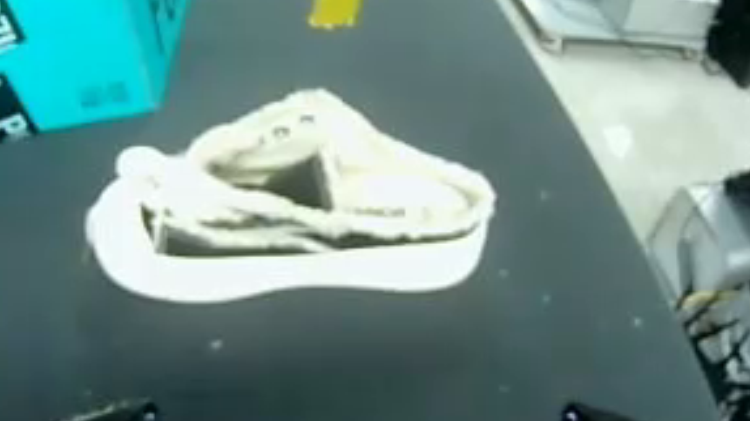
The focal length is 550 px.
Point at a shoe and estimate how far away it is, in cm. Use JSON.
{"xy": [304, 218], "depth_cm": 28.8}
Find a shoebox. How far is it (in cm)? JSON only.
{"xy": [43, 24], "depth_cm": 38.5}
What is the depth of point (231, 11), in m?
0.606
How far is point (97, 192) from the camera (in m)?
0.419
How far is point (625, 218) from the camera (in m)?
0.403
